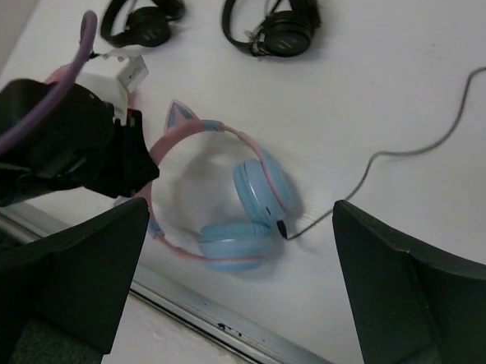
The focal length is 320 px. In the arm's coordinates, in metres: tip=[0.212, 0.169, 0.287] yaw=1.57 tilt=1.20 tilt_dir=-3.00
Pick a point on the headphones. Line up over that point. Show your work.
Headphones: pixel (244, 192)
Going straight down, the gripper lands at: (321, 244)
Error right in the picture ~ -0.074 m
Error up in the picture ~ 0.054 m
Picture right, in the arm's axes = (cos(yaw), sin(yaw)) = (cos(1.57), sin(1.57)) = (0.001, 1.000)
Picture up, in the arm's axes = (-sin(yaw), cos(yaw)) = (-1.000, 0.001)
Move = error right * picture right + error up * picture up = -0.074 * (0.001, 1.000) + 0.054 * (-1.000, 0.001) = (-0.054, -0.074) m
Goal = tip + move = (0.212, 0.169) + (-0.054, -0.074) = (0.158, 0.095) m
Length of the move = sqrt((-0.054)**2 + (-0.074)**2) = 0.092 m
Lined up before moving (within 0.02 m)? 0.092 >= 0.02, so no
